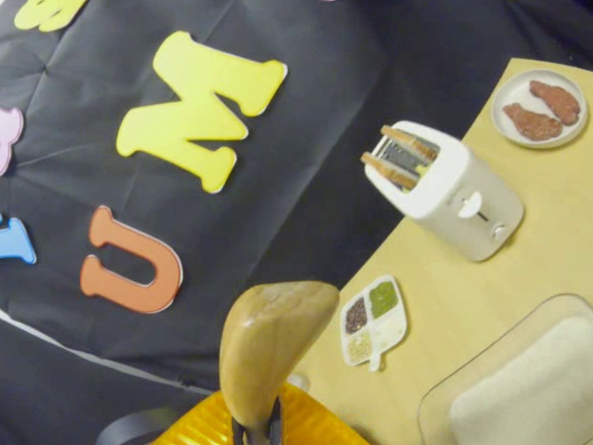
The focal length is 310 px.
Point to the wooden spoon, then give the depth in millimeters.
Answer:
[268, 347], 83 millimeters

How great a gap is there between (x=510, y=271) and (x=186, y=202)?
675mm

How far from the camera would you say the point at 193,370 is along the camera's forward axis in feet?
2.65

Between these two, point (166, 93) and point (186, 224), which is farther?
point (186, 224)

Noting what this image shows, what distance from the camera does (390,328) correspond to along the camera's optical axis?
1.631ft

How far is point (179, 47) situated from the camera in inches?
21.49

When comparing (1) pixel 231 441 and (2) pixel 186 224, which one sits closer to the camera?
(1) pixel 231 441

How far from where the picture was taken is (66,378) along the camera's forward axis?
0.68 meters

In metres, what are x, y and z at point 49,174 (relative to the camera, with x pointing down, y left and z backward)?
(-0.178, 0.642, -0.610)

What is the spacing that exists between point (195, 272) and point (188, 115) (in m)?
0.45

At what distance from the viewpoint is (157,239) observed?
2.359 ft

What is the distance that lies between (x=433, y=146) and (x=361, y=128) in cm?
27.4

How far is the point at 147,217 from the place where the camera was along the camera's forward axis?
0.70 m

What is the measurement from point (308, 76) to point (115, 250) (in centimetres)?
68.8

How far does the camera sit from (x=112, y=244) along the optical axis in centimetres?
70.5

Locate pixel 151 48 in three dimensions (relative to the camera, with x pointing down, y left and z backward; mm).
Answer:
(-474, 303, -538)

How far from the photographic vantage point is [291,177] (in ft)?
2.23

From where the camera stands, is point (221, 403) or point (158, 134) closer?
point (221, 403)
